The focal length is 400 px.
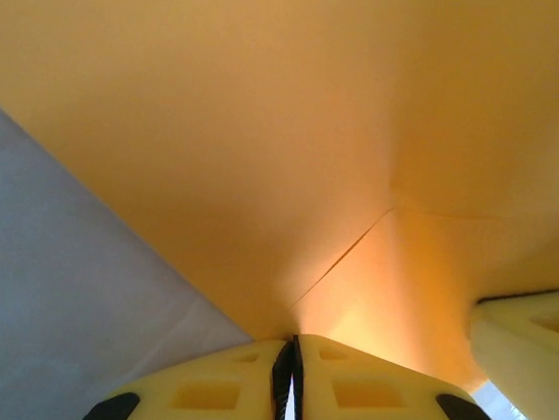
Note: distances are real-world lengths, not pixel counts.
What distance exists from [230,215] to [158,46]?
30mm

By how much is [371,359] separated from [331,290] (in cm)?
1.9

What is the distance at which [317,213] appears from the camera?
0.265 feet

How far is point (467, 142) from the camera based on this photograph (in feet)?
0.309

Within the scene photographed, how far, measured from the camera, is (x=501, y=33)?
8.7cm

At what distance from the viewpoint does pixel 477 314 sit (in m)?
0.076

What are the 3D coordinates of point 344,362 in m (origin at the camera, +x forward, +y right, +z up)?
(0.074, 0.012, -0.028)

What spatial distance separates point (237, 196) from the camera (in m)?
0.071

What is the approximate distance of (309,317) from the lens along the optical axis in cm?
9.1

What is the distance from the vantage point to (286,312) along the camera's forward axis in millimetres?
87

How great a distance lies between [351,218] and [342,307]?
0.023 m

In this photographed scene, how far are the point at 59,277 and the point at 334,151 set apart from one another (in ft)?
0.171

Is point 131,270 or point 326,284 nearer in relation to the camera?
point 131,270

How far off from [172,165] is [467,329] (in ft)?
0.228

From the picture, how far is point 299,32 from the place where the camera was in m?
0.065

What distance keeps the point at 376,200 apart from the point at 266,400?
47 mm

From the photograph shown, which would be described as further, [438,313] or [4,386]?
[438,313]

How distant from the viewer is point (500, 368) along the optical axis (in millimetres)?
74

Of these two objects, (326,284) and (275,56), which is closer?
(275,56)

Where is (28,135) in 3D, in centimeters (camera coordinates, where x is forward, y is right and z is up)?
(5.3, -3.4, 1.0)

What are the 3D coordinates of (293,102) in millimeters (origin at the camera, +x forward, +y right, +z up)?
(69, 2, 19)
